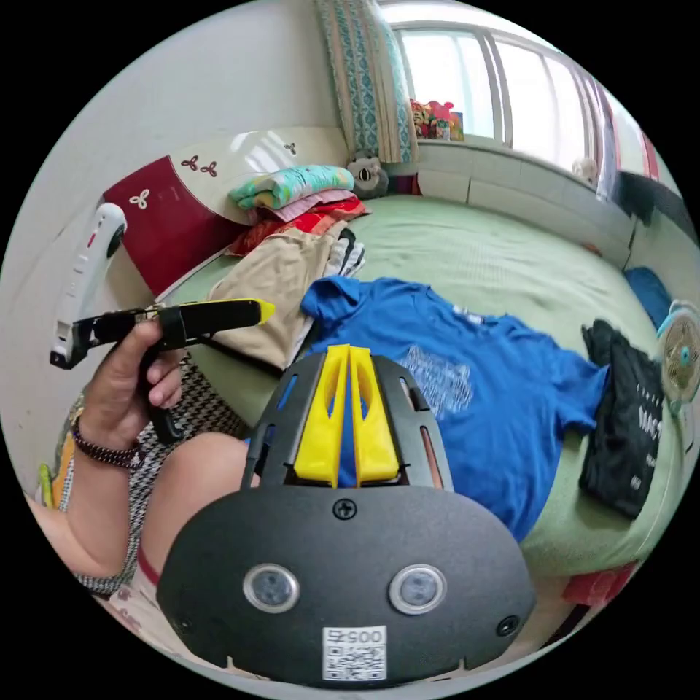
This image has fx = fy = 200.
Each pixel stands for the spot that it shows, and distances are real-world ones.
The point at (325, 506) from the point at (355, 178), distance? About 1633mm.
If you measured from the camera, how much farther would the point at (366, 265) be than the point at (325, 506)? About 503mm.
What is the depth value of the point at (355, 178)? About 1093mm.
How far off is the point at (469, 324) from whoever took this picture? About 363mm.
